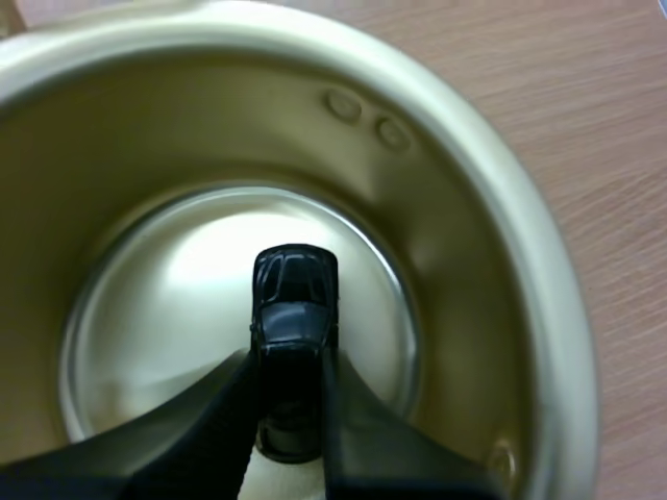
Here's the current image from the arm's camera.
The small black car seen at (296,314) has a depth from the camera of 113 millimeters.
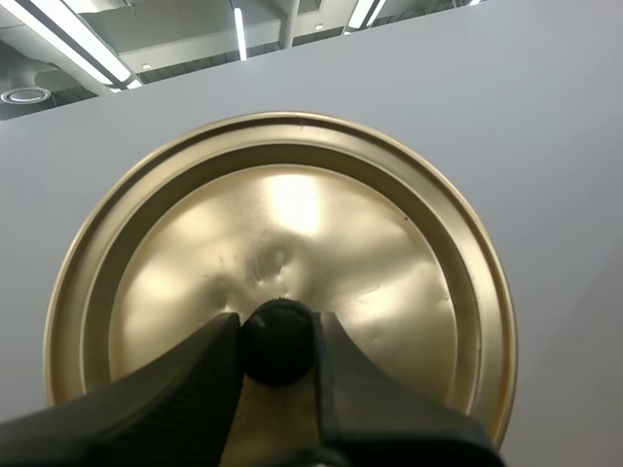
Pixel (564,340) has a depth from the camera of 484 millimeters.
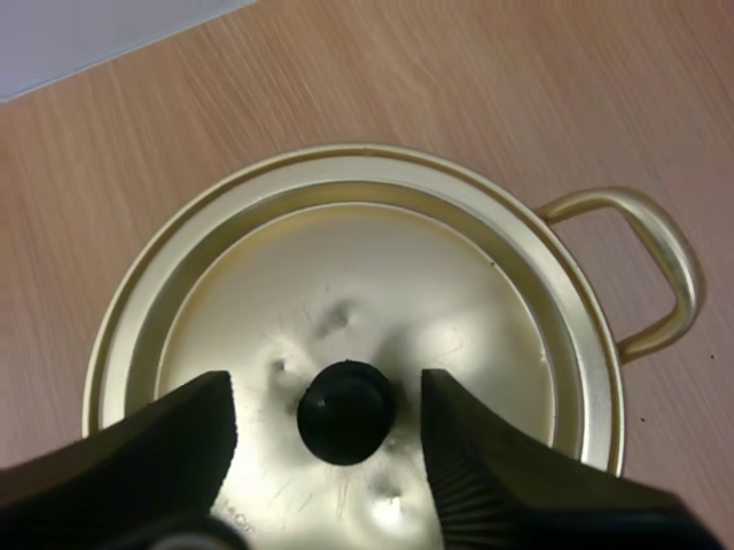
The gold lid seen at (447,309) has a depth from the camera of 148 millimeters.
